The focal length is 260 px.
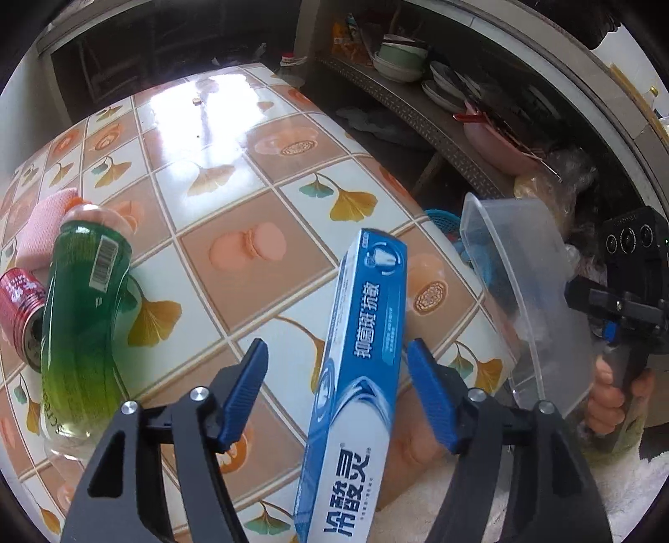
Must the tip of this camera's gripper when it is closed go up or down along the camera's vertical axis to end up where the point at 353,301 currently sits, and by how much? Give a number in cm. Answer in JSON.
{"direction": "up", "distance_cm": 2.3}

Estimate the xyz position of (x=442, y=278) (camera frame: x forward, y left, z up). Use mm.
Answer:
(203, -90, 1)

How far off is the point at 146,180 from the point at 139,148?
0.068 m

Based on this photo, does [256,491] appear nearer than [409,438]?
Yes

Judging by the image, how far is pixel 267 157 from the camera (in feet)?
0.727

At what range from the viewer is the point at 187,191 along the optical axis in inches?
7.48

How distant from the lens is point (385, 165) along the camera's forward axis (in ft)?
2.929

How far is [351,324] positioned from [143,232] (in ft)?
0.598

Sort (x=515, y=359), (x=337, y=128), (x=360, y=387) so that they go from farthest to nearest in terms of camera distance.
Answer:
(x=337, y=128), (x=515, y=359), (x=360, y=387)

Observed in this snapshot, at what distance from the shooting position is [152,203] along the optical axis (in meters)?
0.179

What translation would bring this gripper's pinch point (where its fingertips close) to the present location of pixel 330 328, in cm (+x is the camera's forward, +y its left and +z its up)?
(3.8, 0.3, 0.3)

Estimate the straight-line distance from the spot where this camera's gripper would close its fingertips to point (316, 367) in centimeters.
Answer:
3.6

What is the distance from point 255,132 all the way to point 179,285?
0.594ft

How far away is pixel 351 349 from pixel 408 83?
2.730ft

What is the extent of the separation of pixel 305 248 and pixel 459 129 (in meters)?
0.626

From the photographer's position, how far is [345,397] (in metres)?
0.112

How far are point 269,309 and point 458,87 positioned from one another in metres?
0.676

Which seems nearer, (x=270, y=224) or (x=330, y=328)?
(x=330, y=328)

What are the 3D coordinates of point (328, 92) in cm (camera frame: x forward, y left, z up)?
(84.7, 2.7, 76.5)

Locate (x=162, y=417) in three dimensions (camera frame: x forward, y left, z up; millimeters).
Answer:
(61, 56, -45)

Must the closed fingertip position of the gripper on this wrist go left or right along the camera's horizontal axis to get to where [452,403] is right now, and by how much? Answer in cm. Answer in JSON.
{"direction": "right", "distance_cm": 3.8}

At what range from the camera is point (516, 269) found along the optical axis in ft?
0.349

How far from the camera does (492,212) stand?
11.3 cm

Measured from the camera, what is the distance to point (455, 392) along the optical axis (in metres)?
0.074

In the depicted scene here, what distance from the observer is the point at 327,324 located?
0.170 meters

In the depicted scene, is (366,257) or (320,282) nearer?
(366,257)

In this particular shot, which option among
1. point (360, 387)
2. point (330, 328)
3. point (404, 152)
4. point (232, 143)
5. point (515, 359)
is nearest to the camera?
point (360, 387)
